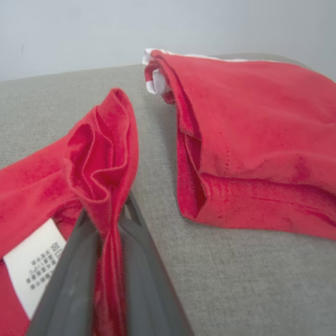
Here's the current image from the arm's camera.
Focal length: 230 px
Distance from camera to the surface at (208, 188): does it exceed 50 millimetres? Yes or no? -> Yes.
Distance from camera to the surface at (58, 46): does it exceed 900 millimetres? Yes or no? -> No.
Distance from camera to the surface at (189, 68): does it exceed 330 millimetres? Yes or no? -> No.
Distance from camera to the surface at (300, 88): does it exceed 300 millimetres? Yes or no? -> No.
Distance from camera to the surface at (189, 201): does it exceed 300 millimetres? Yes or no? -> No.
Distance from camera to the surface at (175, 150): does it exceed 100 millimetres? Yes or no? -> Yes.
